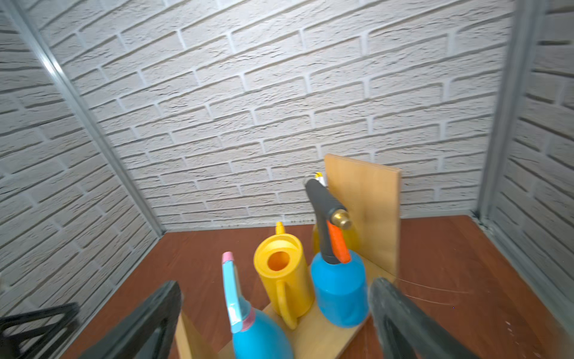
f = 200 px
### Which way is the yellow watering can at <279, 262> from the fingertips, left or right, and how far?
0.003m to the right

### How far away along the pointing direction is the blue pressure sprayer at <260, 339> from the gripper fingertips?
about 0.088m

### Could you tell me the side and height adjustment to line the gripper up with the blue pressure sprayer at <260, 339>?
0.024m to the left, 0.216m down

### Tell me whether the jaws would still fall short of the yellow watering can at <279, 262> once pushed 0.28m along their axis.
no

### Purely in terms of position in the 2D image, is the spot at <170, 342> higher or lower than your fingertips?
lower

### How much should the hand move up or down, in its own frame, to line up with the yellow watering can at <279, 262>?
0.225m down

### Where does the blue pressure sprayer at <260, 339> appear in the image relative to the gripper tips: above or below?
below

